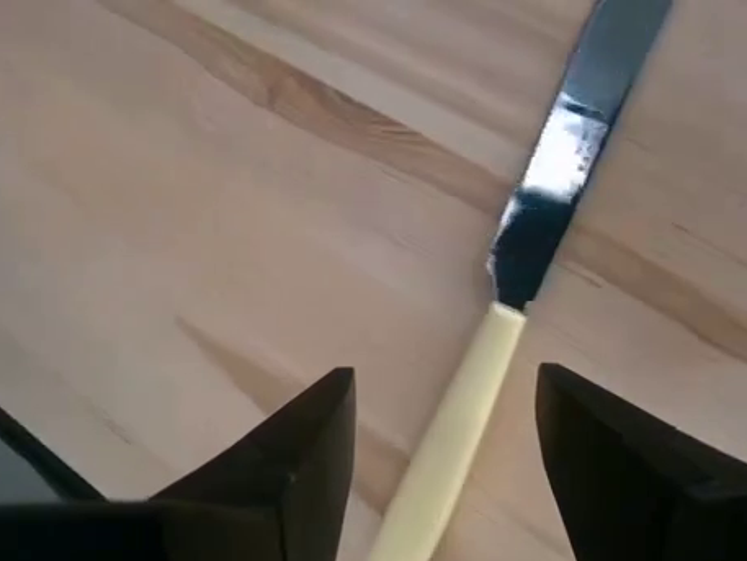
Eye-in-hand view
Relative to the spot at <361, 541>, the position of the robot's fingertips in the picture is higher.
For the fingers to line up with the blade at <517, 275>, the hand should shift 2cm right.
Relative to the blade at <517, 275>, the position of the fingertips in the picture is lower.
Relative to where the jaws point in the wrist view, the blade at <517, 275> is 1cm up.
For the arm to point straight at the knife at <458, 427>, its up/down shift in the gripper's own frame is 4cm down.
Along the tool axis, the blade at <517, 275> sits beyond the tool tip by 4cm.
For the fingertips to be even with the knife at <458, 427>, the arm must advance 4cm.
